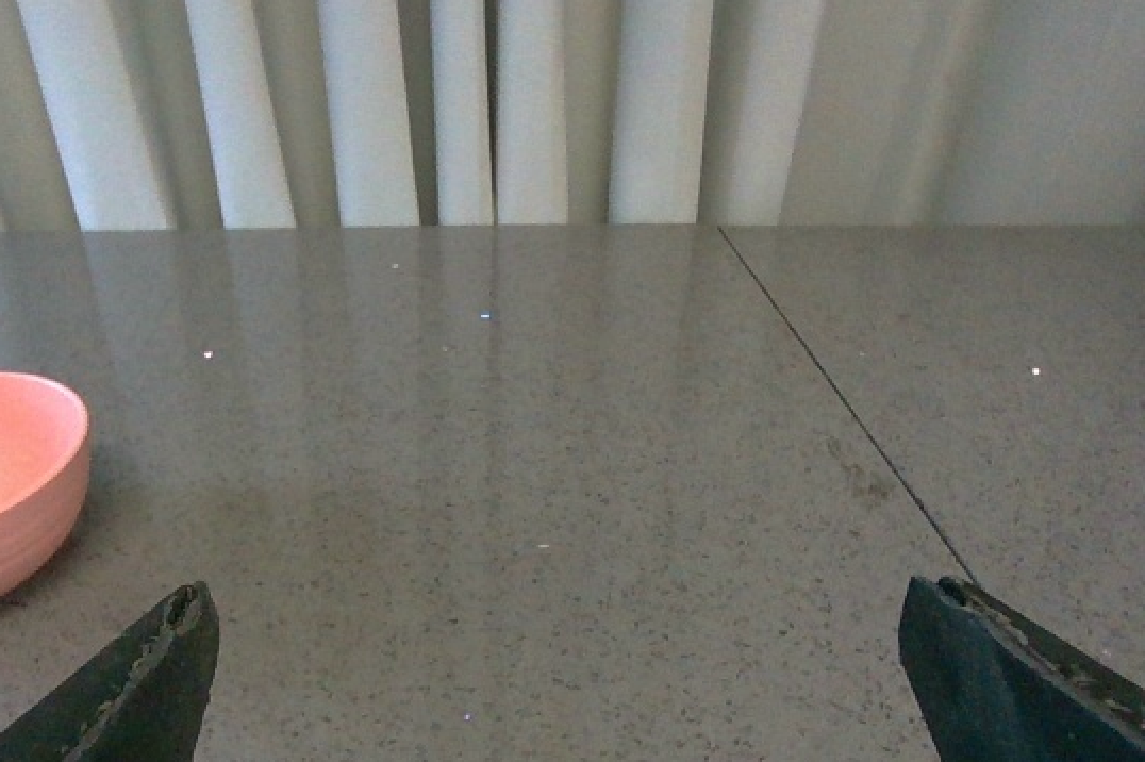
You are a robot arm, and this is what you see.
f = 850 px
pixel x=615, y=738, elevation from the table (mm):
0
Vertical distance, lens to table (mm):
231
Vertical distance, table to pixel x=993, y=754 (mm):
157
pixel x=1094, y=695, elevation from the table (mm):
170
